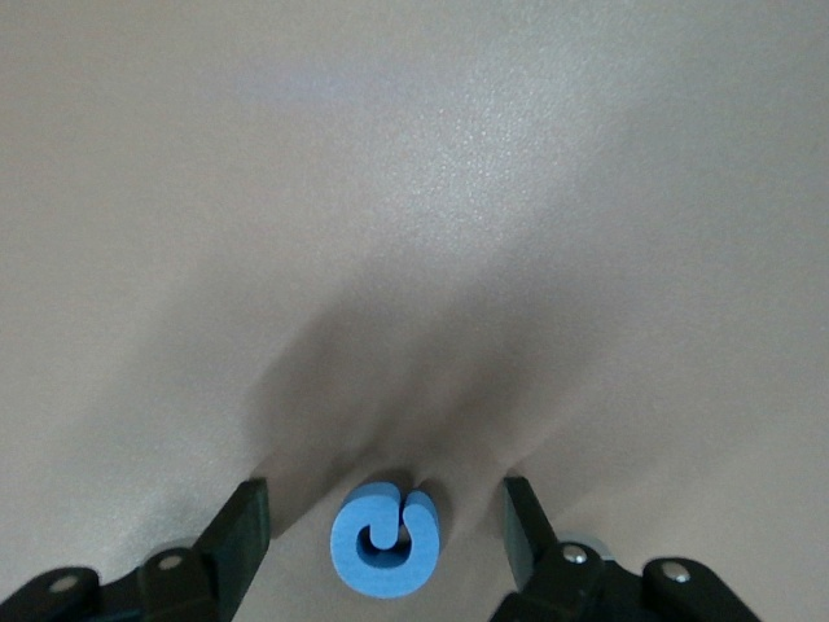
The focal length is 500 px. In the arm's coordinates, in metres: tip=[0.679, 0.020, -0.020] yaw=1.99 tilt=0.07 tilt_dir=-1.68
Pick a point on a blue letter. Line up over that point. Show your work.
Blue letter: pixel (386, 539)
Going straight down, the gripper lands at: (384, 495)
Error right in the picture: about 0.003 m
Error up in the picture: about -0.003 m
Picture right, in the arm's axes = (cos(yaw), sin(yaw)) = (cos(1.99), sin(1.99)) = (-0.407, 0.913)
Picture up, in the arm's axes = (-sin(yaw), cos(yaw)) = (-0.913, -0.407)
Move = error right * picture right + error up * picture up = 0.003 * (-0.407, 0.913) + (-0.003) * (-0.913, -0.407) = (0.002, 0.004) m
New position = tip + move = (0.679, 0.020) + (0.002, 0.004) = (0.681, 0.024) m
Distance to move = sqrt(0.002^2 + 0.004^2) = 0.004 m
Lined up before moving (within 0.02 m)? 0.004 < 0.02, so yes
